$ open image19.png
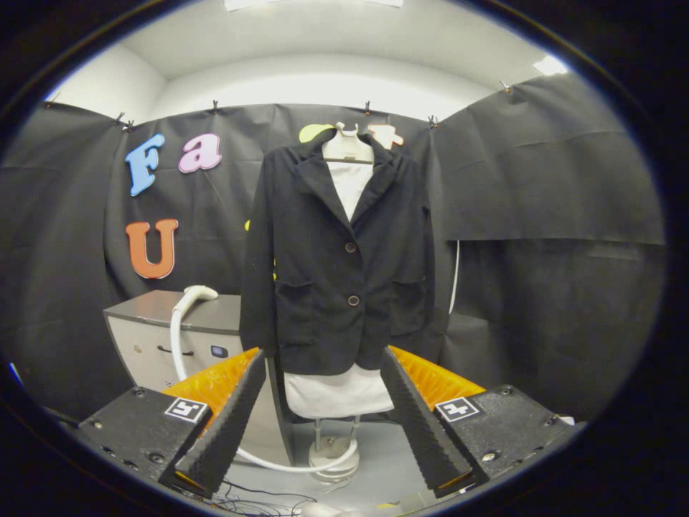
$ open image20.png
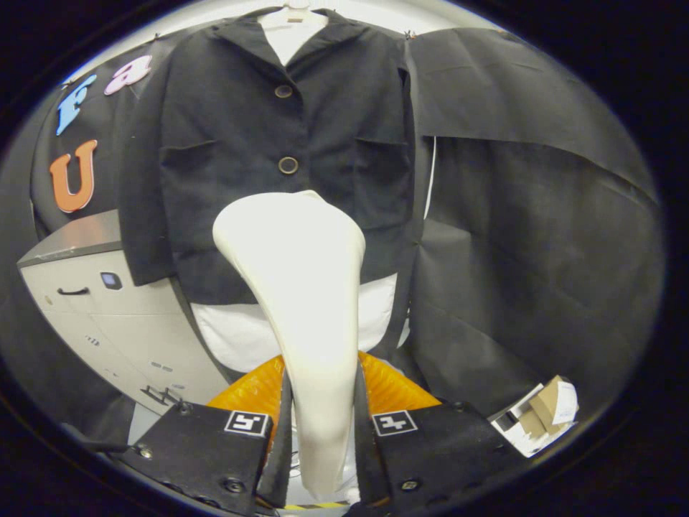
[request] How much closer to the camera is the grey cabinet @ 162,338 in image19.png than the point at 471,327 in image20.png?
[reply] 36.1 cm
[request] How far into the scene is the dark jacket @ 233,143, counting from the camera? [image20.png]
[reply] 20.3 cm
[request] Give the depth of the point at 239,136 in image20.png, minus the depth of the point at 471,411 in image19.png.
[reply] 14.0 cm
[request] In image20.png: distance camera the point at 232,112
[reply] 18.9 cm
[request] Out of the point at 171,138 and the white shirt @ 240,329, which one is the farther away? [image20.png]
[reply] The white shirt @ 240,329
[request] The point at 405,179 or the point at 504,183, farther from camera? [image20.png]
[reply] The point at 504,183
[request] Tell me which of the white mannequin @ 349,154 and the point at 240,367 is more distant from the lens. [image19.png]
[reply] The white mannequin @ 349,154
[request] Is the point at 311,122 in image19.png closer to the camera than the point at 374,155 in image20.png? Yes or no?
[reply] No
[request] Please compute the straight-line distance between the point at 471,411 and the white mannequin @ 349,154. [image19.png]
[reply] 57.6 cm
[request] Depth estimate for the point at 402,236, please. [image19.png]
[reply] 49.8 cm
